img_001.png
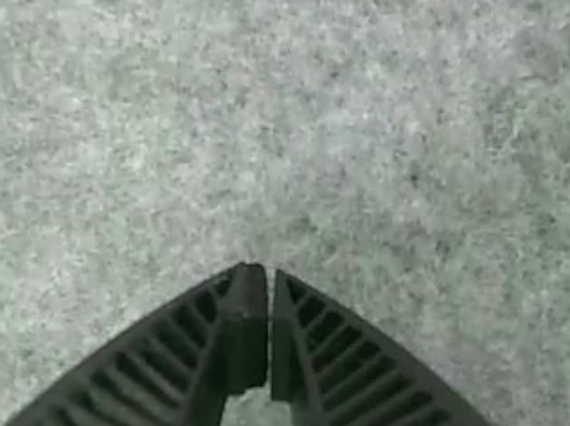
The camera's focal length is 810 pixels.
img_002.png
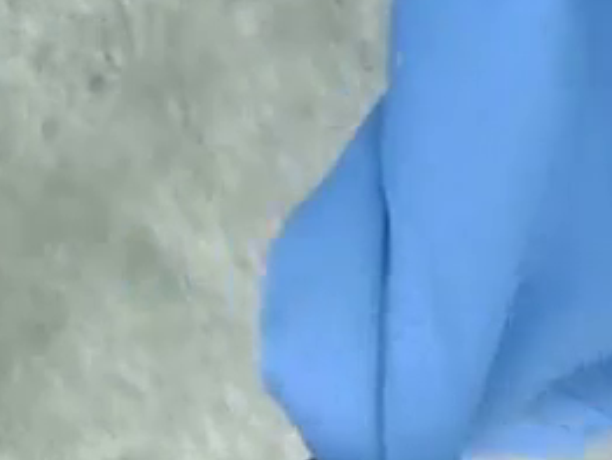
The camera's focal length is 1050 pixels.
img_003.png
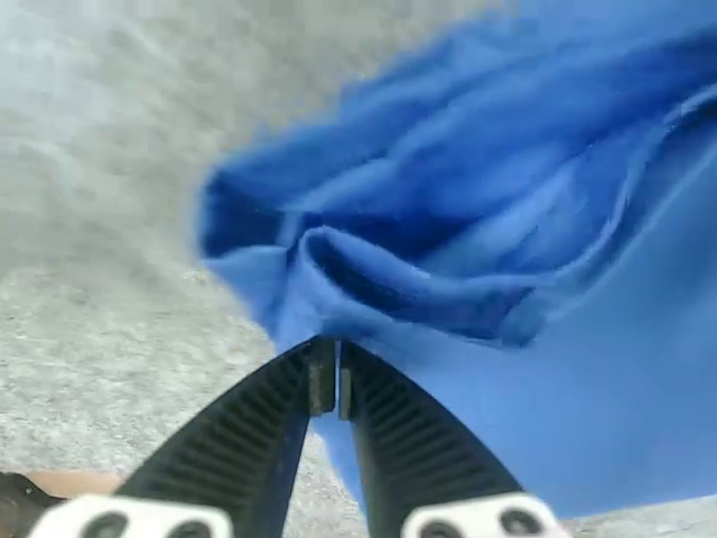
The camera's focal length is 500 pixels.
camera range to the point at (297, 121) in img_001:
14.1 cm
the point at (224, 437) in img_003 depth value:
9.3 cm
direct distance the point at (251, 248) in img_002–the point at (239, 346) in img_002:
2.3 cm
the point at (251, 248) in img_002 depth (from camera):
22.4 cm
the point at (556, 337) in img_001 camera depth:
13.6 cm
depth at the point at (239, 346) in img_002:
23.0 cm
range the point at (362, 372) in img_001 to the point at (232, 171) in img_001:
4.9 cm
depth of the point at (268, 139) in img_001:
14.1 cm
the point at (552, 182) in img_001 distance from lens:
13.8 cm
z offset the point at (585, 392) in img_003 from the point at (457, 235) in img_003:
2.6 cm
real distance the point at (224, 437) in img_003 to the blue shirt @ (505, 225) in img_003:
9.0 cm
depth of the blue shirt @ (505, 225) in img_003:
13.9 cm
